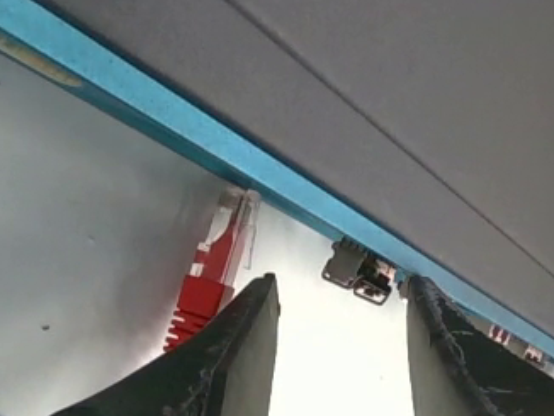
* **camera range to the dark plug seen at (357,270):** 14.5 centimeters
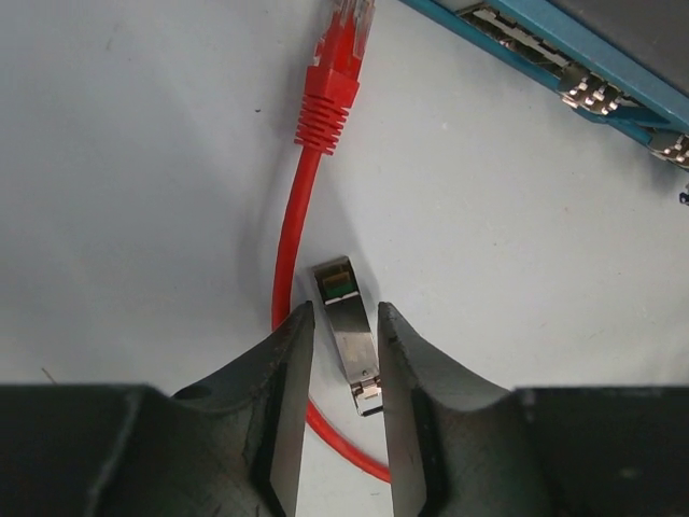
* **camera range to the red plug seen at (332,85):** 11.3 centimeters
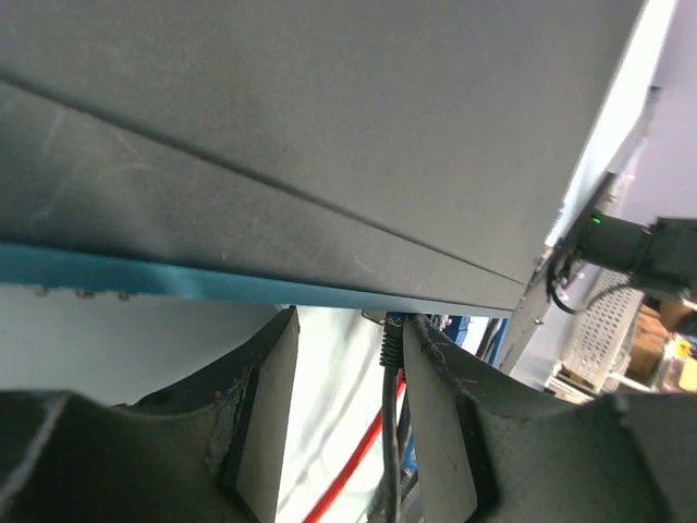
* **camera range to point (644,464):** 3.1 centimeters
